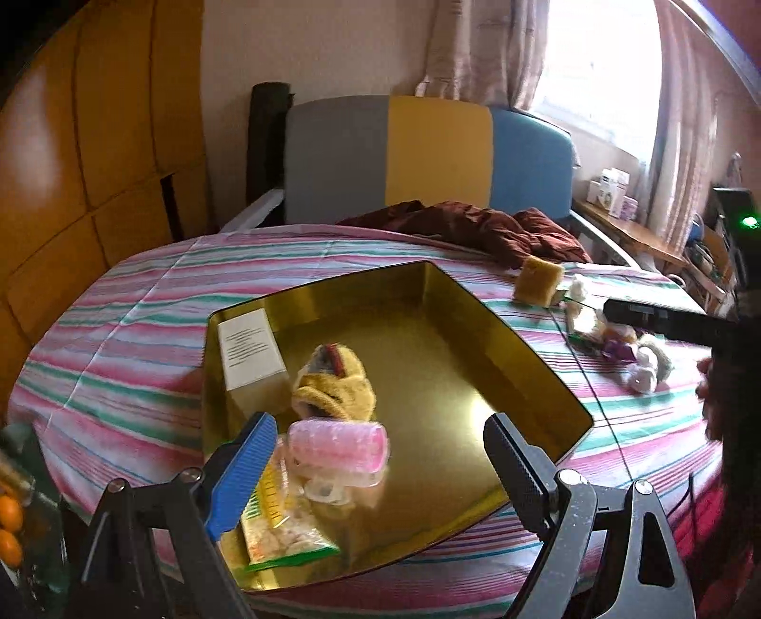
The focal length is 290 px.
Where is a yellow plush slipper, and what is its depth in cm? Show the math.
Position in the image: (340, 381)
Endpoints: (294, 379), (370, 383)
Size in the image = sqrt((370 - 294)^2 + (383 - 379)^2) = 76 px
Physical size: about 6.2 cm
Distance = focal length * physical size / size in the image = 290 * 6.2 / 76 = 23.7 cm
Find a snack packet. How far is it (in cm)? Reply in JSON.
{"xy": [286, 534], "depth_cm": 15.0}
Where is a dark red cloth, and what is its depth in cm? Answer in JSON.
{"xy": [476, 229], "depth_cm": 47.3}
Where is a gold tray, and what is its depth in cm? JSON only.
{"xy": [507, 364], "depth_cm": 27.7}
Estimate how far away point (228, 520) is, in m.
0.06
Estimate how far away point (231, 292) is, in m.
0.40
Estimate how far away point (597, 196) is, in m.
1.05
